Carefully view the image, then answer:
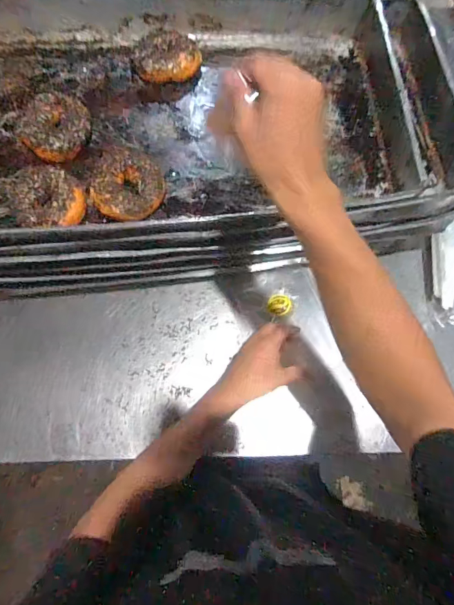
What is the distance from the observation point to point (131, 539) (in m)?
0.39

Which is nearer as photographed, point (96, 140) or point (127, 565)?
point (127, 565)

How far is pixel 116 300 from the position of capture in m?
0.68

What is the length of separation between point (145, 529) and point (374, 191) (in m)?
0.52

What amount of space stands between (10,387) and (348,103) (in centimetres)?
71.5

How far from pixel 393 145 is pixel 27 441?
723 mm

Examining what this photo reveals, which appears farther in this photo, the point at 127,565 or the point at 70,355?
the point at 70,355

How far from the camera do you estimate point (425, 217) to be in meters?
0.55

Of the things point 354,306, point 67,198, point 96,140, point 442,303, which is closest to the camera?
point 354,306

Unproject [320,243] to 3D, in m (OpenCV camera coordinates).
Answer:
(0.073, -0.046, 0.306)

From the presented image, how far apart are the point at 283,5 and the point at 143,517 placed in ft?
2.48

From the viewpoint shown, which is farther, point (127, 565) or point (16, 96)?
point (16, 96)

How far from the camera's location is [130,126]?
581mm

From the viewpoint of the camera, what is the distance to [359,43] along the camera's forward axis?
2.115 ft

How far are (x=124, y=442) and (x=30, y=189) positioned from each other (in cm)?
39.2

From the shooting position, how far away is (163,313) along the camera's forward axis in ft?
2.20

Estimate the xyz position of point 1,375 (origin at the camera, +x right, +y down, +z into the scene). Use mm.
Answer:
(-377, 122, 650)

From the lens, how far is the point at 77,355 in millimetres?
659

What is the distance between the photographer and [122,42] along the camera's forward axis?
24.28 inches

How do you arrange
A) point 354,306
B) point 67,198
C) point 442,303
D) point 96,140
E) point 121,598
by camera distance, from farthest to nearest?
point 442,303
point 96,140
point 67,198
point 121,598
point 354,306

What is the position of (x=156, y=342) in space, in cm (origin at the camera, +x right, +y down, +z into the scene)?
(-11.8, 6.8, 65.8)

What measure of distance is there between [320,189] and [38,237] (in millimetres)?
362

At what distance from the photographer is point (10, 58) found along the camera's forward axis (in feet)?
2.01
